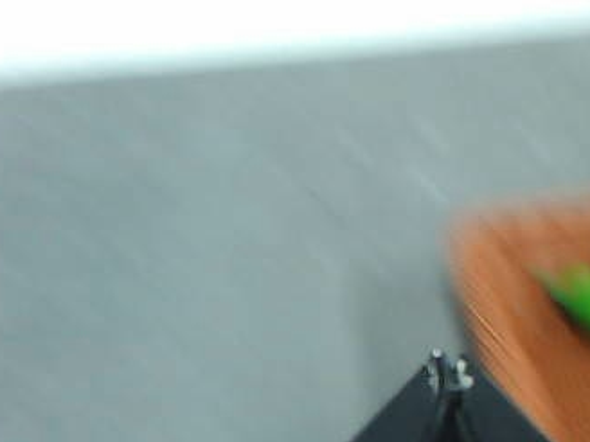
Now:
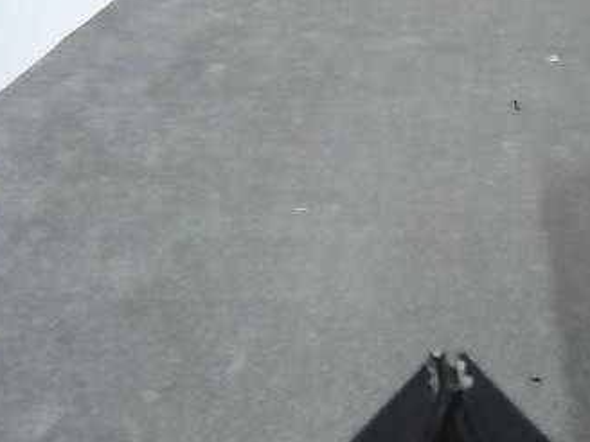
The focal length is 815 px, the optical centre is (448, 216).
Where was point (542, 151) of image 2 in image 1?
[350, 252]
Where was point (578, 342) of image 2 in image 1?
out of view
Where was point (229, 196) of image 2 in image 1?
[82, 345]
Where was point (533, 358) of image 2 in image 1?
out of view
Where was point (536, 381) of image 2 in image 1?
out of view
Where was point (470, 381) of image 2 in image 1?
on the gripper
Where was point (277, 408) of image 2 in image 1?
out of view
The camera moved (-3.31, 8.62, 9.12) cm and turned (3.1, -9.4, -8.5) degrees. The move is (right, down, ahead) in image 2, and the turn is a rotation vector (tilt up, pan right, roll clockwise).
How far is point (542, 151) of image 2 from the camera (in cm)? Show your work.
In image 1: (350, 252)
Lens distortion: small
Without the rotation = (350, 252) rotated by (-3.1, 9.4, 8.5) degrees = (476, 291)
Parallax in y = 291 - 151 = 140 px
Pixels from centre = 291 - 216 = 75 px
Depth = (focal length * move down - pixels from centre * move ahead) / parallax = (815 * 8.62 - 75 * 9.12) / 140 = (7025.3 - 684) / 140 = 6341.3 / 140 = 45.3 cm
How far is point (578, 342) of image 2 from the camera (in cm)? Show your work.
In image 1: out of view, so can't triangulate
Estimated depth ~ 31.7 cm
